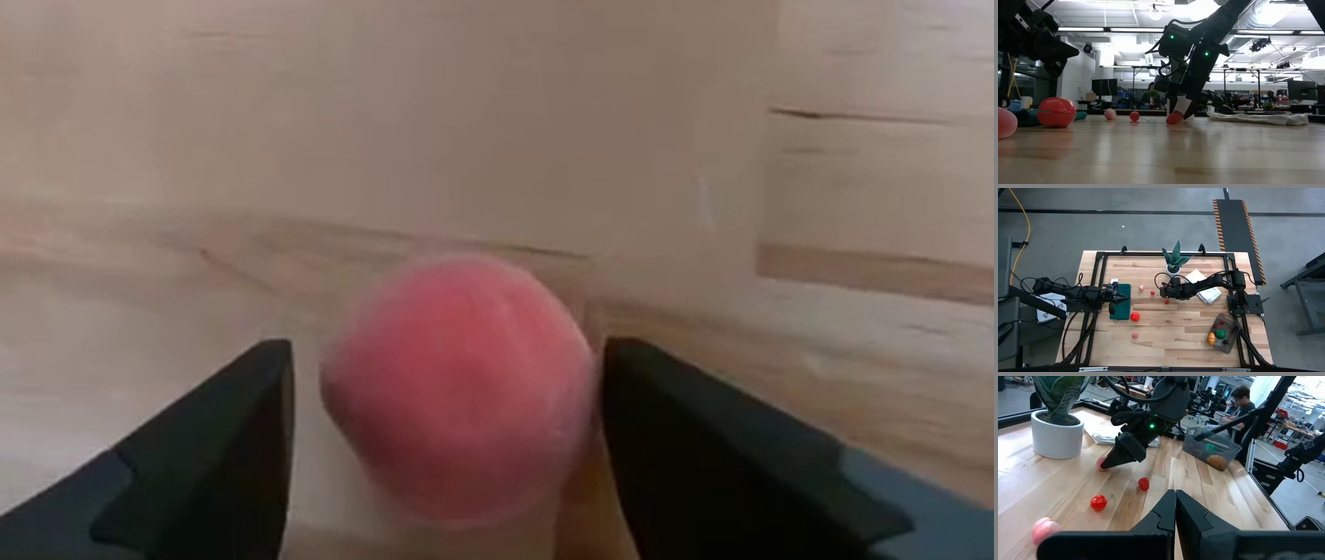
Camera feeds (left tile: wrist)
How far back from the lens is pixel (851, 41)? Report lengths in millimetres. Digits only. 128
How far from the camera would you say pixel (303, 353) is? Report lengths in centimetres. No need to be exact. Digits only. 13
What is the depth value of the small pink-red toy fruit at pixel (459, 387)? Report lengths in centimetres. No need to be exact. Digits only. 10
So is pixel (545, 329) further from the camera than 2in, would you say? yes
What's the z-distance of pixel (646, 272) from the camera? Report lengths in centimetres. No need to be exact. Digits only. 12
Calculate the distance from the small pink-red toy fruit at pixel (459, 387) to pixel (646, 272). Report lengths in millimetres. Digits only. 38
